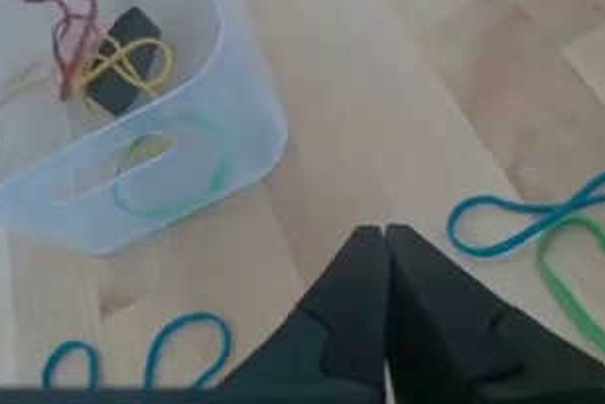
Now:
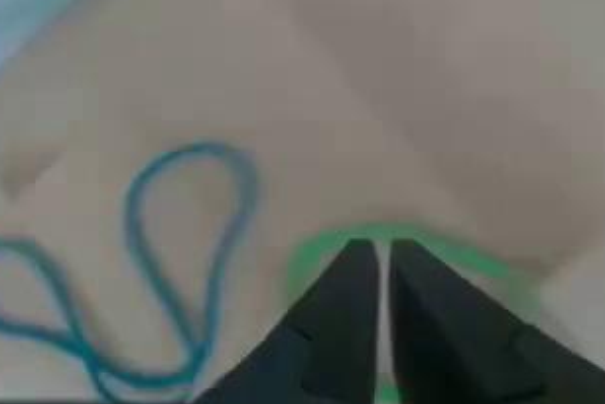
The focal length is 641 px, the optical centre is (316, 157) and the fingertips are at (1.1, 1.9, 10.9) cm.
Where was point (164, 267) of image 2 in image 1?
[158, 385]
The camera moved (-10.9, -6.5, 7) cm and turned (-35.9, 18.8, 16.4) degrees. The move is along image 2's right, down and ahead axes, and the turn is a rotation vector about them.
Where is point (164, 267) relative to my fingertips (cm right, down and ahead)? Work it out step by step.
In image 1: (158, 385)
Lens distortion: small
Without the rotation = (158, 385) rotated by (35.9, -18.8, -16.4) degrees = (-64, 47)
Disparity in x = -64 - 164 = -228 px
Pixels from centre = -64 - 316 = -380 px
Depth = (focal length · move right - pixels from centre · move ahead) / disparity = (641 · (-10.9) - (-380) · 7) / (-228) = (-6986.9 - (-2660)) / (-228) = -4326.9 / (-228) = 19.0 cm
Right of the camera = (x - centre x) · depth / focal length = (164 - 316) · 19.0 / 641 = -4.5 cm
Down from the camera = (y - centre y) · depth / focal length = (267 - 157) · 19.0 / 641 = 3.3 cm
Offset = (right, down, depth) - fingertips = (-4.5, 3.3, 19.0) - (1.1, 1.9, 10.9) = (-5.6, 1.4, 8.1) cm
Between the fingers? no
